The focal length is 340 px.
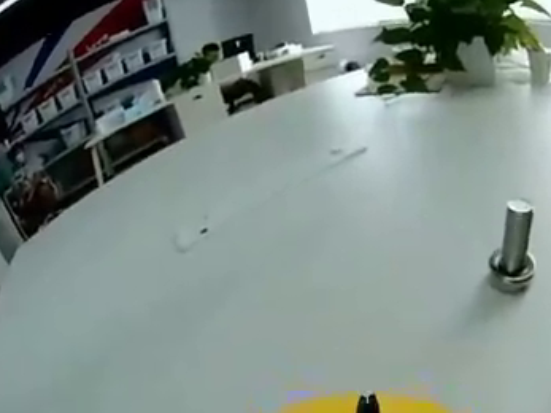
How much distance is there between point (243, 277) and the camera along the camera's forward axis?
30.6cm

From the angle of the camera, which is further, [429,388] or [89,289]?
[89,289]

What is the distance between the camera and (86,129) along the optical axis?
4300 mm

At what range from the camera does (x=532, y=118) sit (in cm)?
43.2

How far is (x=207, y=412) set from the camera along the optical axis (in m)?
0.194

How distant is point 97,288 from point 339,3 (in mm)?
4305

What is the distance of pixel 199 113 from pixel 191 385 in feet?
10.988

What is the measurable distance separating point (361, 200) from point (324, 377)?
0.691 feet

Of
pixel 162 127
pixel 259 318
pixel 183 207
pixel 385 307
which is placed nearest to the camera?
pixel 385 307

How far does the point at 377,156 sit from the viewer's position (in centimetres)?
44.1

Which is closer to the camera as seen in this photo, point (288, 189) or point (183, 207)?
point (288, 189)

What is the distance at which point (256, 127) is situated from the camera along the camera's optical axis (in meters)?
0.769

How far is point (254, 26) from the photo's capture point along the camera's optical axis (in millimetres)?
5128

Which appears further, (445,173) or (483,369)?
(445,173)

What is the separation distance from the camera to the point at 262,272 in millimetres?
303

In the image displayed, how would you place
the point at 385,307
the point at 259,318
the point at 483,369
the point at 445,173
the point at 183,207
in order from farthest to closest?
1. the point at 183,207
2. the point at 445,173
3. the point at 259,318
4. the point at 385,307
5. the point at 483,369

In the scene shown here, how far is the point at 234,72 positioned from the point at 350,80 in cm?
252.1

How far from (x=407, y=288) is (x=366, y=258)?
5.2 centimetres

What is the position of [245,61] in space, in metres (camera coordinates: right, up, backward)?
(-0.379, 1.490, -3.246)

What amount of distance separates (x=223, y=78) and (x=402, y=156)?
10.486ft

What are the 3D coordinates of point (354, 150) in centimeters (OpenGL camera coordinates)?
(11.5, 8.5, -48.2)

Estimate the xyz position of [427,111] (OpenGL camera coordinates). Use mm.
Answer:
(273, 183, -560)

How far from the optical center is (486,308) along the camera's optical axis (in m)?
0.185
